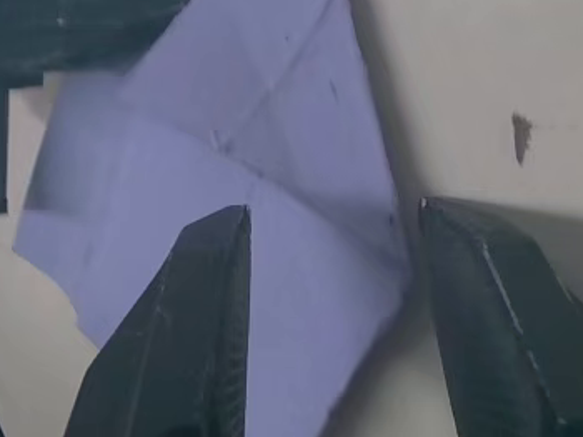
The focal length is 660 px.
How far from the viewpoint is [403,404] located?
0.351 feet

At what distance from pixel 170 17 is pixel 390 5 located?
0.222 ft

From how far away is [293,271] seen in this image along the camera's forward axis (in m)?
0.117

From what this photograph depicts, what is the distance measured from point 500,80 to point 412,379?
4.8cm

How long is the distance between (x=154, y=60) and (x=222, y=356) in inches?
4.49

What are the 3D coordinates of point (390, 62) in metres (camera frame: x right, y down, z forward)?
(0.017, -0.026, 0.109)

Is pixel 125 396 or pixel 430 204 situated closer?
pixel 125 396

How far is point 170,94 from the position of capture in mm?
161

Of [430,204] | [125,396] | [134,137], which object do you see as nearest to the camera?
[125,396]

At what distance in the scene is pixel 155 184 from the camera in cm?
16.9

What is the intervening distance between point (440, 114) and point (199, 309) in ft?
0.173

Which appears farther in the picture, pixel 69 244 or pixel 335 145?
pixel 69 244

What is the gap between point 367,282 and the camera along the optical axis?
0.104 m

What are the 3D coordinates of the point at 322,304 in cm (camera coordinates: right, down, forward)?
(0.5, 1.4, 11.1)

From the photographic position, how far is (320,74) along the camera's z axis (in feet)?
0.391

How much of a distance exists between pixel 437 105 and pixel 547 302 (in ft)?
0.141

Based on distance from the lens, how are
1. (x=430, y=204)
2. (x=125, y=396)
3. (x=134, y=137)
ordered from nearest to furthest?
(x=125, y=396) < (x=430, y=204) < (x=134, y=137)

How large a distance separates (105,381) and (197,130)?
9.5 centimetres

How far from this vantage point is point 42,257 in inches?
8.42

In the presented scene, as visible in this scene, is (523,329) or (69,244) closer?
(523,329)

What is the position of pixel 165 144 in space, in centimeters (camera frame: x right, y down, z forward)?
(-3.2, -1.9, 16.5)

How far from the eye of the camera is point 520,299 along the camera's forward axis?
70 mm

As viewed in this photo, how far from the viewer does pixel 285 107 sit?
0.126 meters
